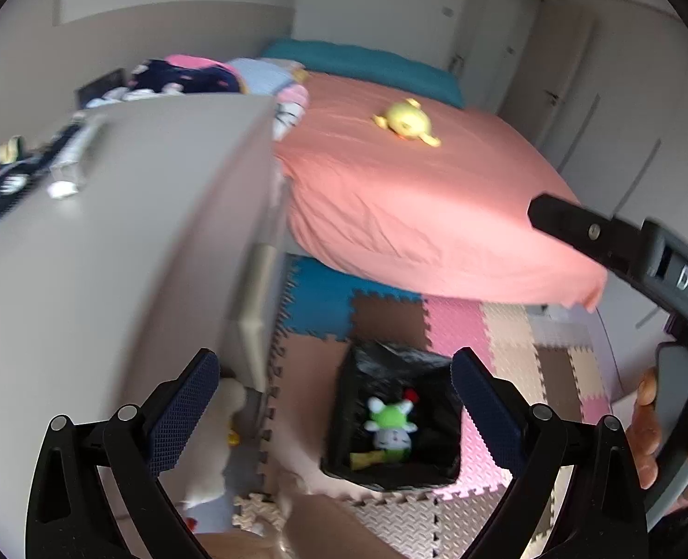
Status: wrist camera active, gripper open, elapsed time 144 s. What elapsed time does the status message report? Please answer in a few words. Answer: 144 s
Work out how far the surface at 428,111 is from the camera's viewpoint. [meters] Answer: 1.315 metres, roughly.
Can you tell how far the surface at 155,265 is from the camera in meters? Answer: Close to 0.144 metres.
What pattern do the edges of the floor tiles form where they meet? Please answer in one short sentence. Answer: The edges form an interlocking, jigsaw-like pattern.
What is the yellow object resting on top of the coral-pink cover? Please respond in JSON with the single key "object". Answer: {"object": "plush toy"}
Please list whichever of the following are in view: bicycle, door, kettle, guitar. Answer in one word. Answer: Door
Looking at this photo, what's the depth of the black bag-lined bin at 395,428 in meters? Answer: It's about 0.708 metres away.
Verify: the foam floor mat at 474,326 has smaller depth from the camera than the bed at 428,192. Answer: No
